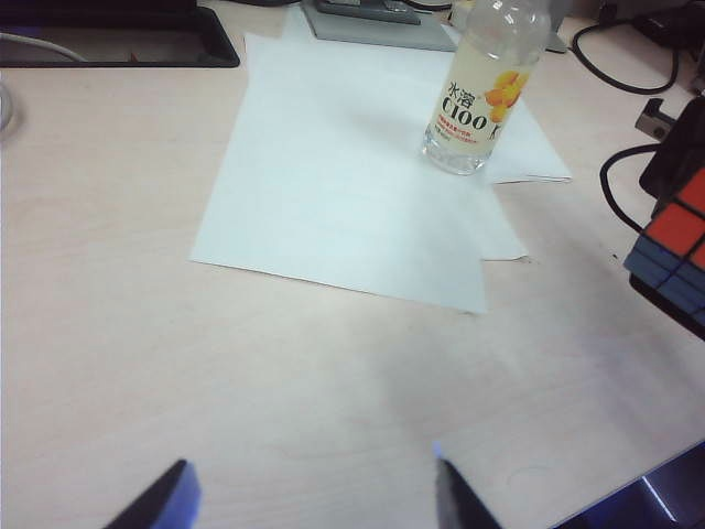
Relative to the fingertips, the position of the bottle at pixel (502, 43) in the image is higher.
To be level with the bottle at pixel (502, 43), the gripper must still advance 34 cm.
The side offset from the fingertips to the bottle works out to 11 cm right.
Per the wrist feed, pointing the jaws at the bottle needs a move up.
